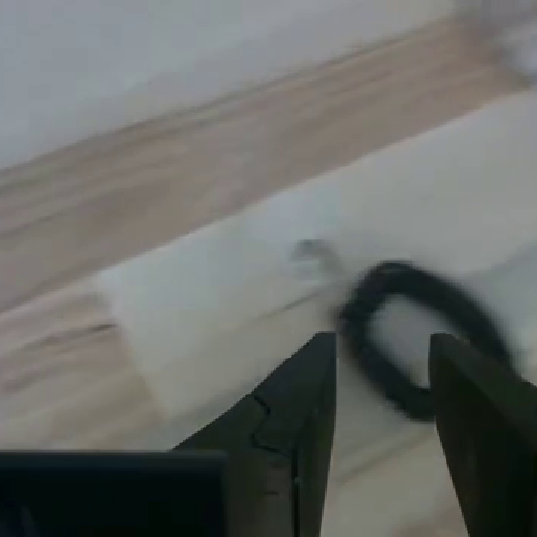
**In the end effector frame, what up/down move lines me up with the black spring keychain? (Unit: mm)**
Up: 5 millimeters.

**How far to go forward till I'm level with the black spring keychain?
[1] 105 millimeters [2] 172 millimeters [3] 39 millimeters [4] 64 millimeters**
3

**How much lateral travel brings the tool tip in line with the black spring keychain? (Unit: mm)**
Right: 6 millimeters.

